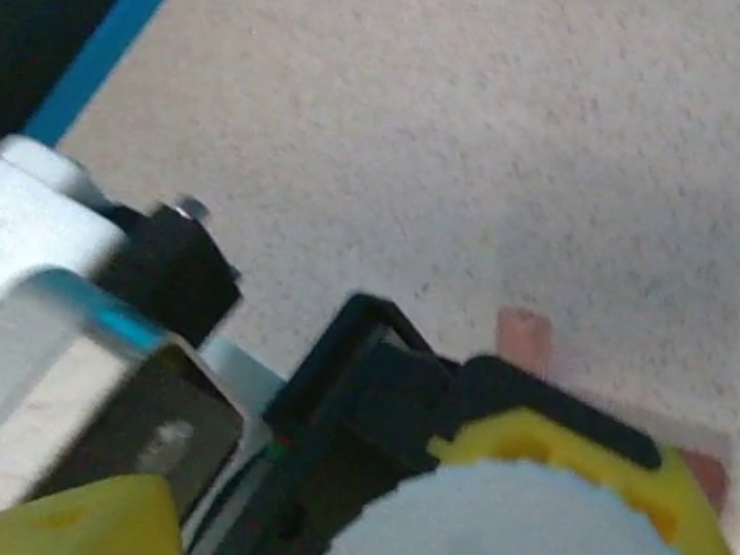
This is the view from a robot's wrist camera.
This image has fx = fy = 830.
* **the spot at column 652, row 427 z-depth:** 36.6 cm.
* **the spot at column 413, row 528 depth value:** 7.7 cm.
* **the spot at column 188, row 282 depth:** 12.9 cm.
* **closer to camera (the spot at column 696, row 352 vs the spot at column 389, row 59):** The spot at column 696, row 352.
